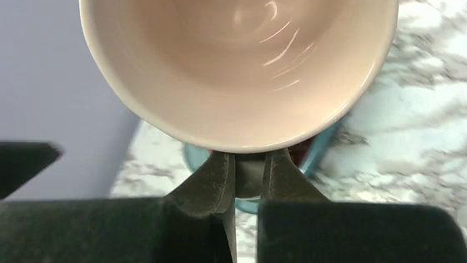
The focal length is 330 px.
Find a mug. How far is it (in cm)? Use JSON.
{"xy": [238, 14], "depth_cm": 14.4}
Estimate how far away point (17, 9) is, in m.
0.601
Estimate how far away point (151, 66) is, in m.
0.116
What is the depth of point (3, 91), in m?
0.599
